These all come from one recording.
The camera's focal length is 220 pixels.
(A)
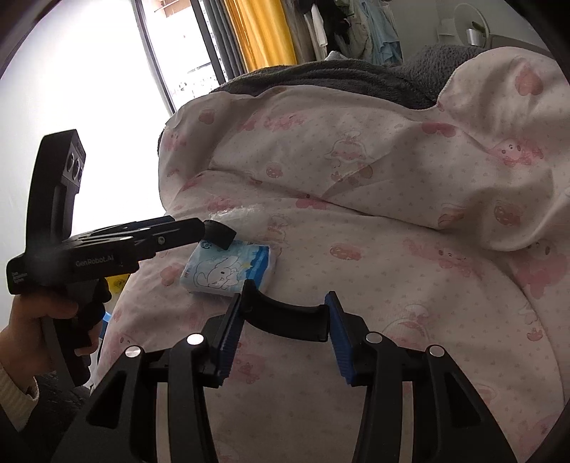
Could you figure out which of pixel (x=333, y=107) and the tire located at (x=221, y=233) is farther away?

Pixel (x=333, y=107)

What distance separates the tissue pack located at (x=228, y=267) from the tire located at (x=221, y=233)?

Approximately 1.5 inches

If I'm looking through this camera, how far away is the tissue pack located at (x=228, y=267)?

Approximately 6.7 inches

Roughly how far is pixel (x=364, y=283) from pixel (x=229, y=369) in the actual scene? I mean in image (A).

Approximately 4.5 inches

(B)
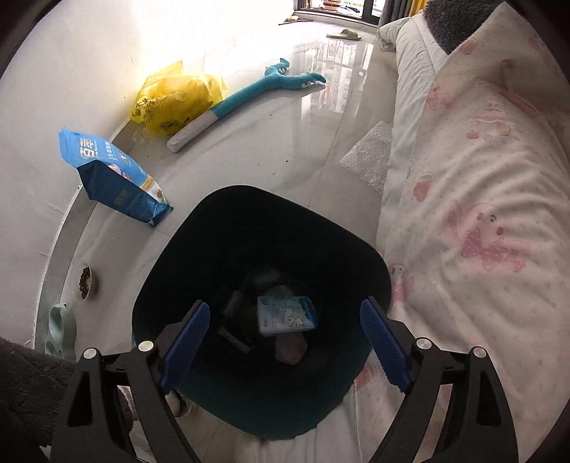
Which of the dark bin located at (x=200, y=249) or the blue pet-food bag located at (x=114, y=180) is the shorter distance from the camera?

The dark bin

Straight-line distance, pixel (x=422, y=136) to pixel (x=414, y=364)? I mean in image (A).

Approximately 7.5 inches

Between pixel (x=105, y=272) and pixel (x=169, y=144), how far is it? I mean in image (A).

Approximately 13.8 inches

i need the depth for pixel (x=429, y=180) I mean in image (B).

Approximately 6.7 inches

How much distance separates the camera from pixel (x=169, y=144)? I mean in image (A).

Approximately 14.0 inches

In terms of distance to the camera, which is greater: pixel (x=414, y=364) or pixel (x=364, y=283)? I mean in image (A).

Pixel (x=364, y=283)

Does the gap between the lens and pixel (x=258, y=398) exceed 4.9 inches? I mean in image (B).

Yes

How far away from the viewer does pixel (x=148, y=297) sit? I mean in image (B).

Approximately 7.7 inches

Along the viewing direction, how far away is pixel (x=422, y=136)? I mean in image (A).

Approximately 6.2 inches

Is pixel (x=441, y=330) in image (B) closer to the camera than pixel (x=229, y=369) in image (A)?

No

